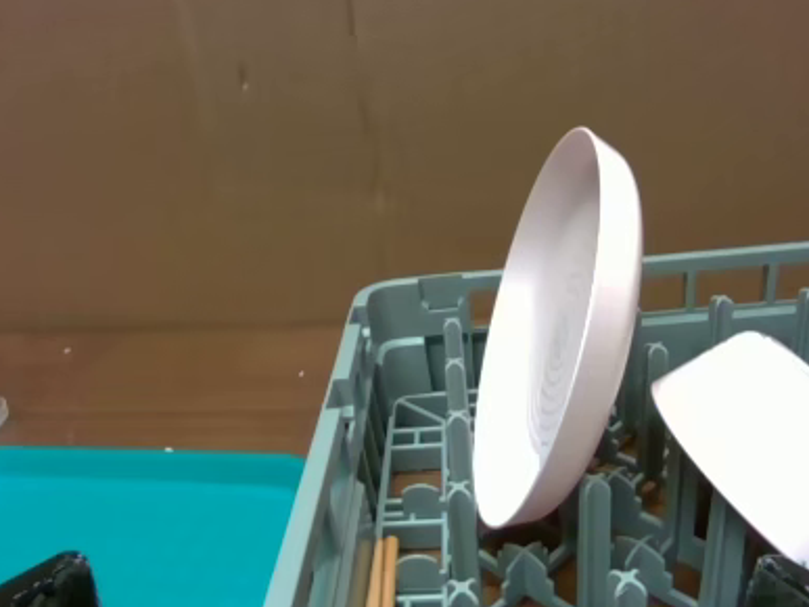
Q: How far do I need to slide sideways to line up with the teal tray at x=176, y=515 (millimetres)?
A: left by 150
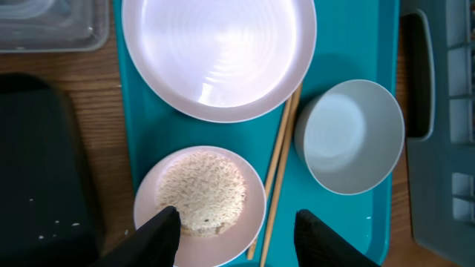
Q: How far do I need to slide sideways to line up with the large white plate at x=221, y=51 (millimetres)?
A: left by 17
